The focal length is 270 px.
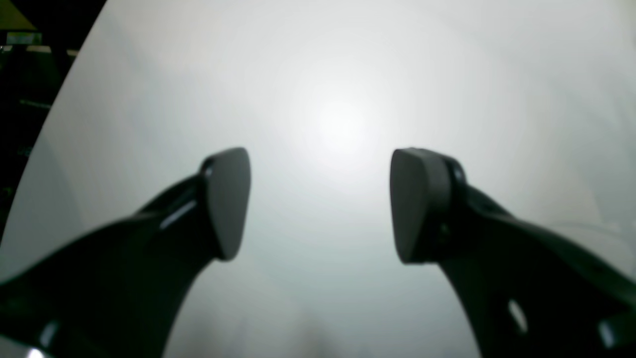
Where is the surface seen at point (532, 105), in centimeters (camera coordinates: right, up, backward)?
(22.0, 8.0, -28.2)

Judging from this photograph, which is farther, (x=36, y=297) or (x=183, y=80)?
(x=183, y=80)

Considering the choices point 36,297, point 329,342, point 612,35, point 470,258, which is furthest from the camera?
point 612,35

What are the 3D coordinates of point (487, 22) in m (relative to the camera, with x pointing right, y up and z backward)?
(0.189, 0.184, -0.309)

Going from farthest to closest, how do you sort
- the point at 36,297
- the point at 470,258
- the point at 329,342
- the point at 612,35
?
the point at 612,35 > the point at 329,342 > the point at 470,258 > the point at 36,297

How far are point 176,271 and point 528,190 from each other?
30.0 centimetres

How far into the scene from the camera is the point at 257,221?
0.252 m

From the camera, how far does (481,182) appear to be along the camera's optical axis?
25.9cm

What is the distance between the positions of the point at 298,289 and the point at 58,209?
0.240 meters

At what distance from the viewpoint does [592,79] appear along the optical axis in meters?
0.291

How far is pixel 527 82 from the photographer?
0.950 feet

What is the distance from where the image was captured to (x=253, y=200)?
0.844ft

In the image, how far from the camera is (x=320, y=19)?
1.017 ft

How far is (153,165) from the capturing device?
0.264 metres

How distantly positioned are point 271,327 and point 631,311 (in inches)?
9.13

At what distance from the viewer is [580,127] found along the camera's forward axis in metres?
0.276

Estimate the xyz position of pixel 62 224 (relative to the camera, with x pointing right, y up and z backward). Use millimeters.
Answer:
(-244, -40, -249)

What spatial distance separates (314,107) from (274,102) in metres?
0.043

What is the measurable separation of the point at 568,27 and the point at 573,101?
9.9cm

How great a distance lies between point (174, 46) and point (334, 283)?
308 millimetres

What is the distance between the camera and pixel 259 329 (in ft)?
0.745

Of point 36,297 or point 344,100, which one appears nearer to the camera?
point 36,297
